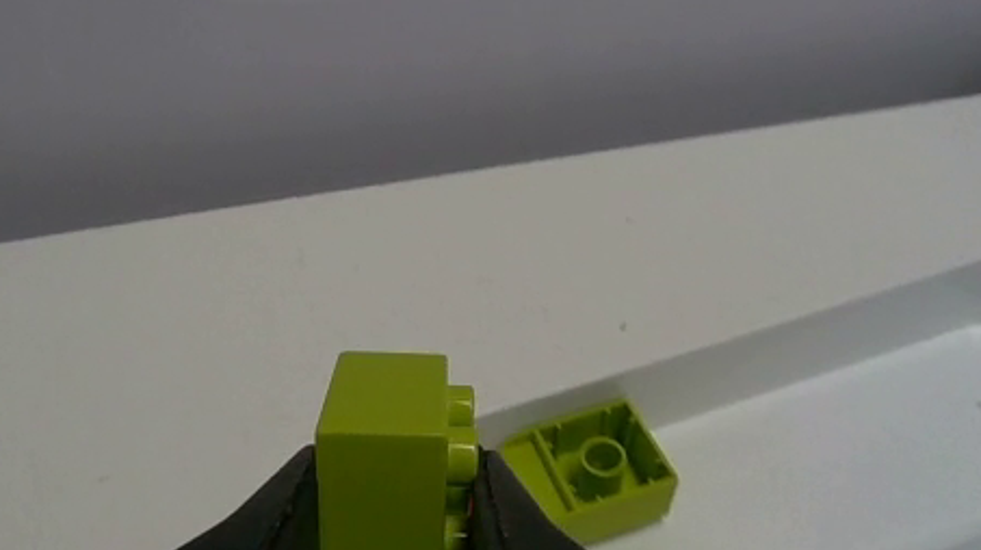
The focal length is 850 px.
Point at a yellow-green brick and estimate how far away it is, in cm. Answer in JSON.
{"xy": [388, 451], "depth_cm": 12.3}
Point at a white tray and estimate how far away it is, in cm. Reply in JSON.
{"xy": [893, 418], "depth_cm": 27.4}
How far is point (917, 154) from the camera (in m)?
0.371
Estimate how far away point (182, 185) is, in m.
0.398
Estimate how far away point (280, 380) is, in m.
0.302
